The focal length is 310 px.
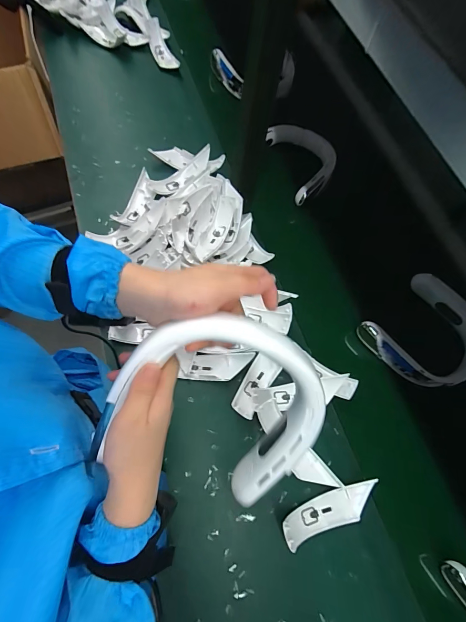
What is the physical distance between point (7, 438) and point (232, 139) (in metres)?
0.932

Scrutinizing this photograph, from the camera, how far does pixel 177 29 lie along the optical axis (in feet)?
3.609

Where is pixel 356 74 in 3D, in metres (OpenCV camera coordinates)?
(0.388, -0.766, 1.130)

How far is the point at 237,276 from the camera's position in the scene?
0.876 feet

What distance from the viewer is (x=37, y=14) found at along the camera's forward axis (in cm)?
90.5

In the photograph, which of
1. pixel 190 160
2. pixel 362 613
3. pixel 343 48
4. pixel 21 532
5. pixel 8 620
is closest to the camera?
pixel 8 620

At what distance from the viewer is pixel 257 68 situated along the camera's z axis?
54.77 inches

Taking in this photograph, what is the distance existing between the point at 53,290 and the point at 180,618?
0.523 m

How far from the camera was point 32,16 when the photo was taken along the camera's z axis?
2.944ft

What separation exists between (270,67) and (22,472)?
5.345 ft

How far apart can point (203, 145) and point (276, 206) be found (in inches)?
9.20

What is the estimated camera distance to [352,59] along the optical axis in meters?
1.121

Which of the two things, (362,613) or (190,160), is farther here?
(190,160)

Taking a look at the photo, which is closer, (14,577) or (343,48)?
(14,577)

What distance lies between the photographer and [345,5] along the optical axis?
36.5cm

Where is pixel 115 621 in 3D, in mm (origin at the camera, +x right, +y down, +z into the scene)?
(-90, 234, 209)

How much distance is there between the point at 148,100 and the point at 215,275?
908 mm

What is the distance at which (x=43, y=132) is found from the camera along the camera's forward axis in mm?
849

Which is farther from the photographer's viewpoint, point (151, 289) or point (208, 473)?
point (208, 473)

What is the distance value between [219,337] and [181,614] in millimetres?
478

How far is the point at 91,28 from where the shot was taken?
953 mm

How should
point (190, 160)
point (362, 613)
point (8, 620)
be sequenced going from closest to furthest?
point (8, 620) → point (362, 613) → point (190, 160)

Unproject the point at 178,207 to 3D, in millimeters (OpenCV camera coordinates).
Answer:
(-129, -222, 693)
